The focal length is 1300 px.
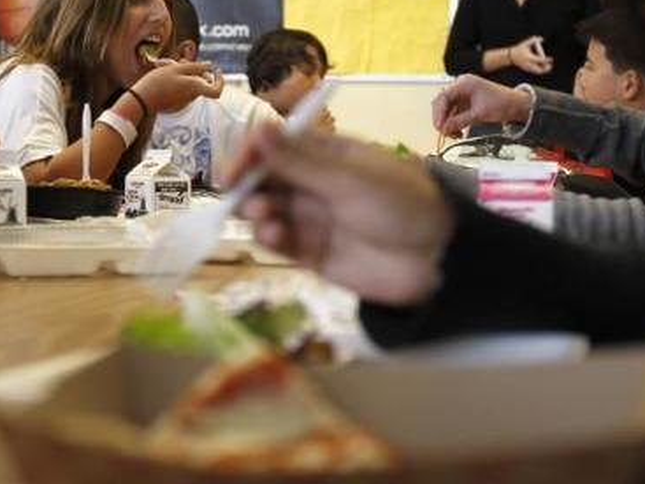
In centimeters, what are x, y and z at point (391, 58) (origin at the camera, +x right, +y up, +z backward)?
(24, 65, -461)

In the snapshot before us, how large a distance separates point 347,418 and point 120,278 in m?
0.94

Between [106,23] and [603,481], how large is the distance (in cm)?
272

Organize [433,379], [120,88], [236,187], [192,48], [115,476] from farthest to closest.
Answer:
[192,48]
[120,88]
[236,187]
[433,379]
[115,476]

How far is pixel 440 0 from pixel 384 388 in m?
4.18

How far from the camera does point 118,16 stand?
3.01 m

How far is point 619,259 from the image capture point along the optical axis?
772 mm

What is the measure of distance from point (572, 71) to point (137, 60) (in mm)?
1795

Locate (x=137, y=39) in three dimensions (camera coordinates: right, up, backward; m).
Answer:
(-0.44, 0.48, -3.05)

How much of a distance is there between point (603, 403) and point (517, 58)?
3.92 metres

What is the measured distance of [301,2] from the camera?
4685 mm

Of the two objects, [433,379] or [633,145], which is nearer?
[433,379]

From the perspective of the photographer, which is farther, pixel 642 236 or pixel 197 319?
pixel 642 236

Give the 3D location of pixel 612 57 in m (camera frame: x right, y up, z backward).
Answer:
(0.73, 0.47, -3.33)

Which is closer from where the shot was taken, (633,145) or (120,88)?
(633,145)

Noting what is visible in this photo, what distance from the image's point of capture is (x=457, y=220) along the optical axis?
0.72 m

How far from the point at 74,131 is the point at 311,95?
2.32 m

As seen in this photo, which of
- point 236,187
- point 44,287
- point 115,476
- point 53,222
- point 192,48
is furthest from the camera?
point 192,48

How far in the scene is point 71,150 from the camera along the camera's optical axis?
2527 mm

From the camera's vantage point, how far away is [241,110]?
3.46 metres

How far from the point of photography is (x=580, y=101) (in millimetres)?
1938

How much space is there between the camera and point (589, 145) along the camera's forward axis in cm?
187

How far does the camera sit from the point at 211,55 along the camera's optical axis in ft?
15.7
